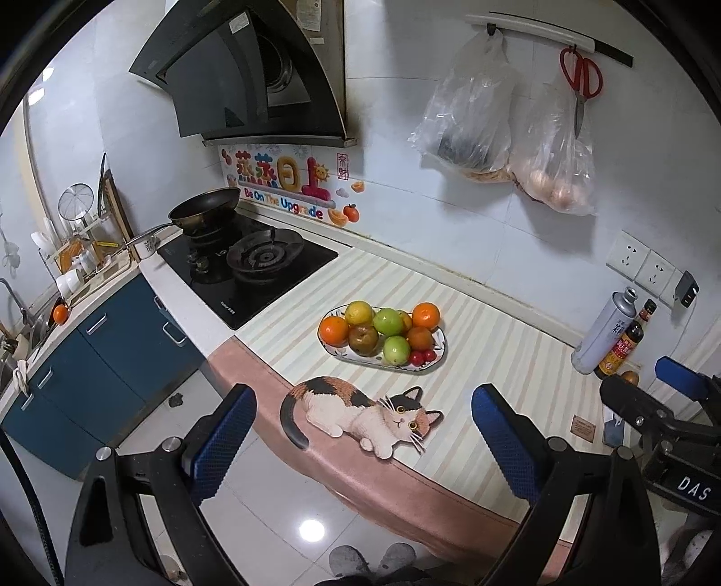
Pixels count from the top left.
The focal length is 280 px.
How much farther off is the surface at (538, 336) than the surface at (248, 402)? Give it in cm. about 51.2 centimetres
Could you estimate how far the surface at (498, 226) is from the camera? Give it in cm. about 57.4 centimetres
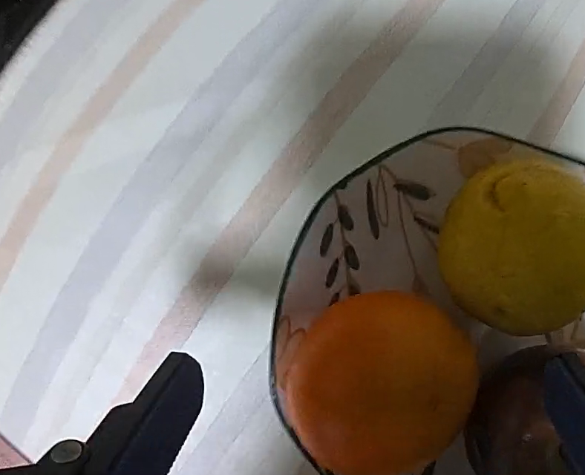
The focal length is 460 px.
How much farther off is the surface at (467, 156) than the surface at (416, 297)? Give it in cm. about 2.4 centimetres
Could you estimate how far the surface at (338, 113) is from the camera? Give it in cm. about 18.4 centimetres
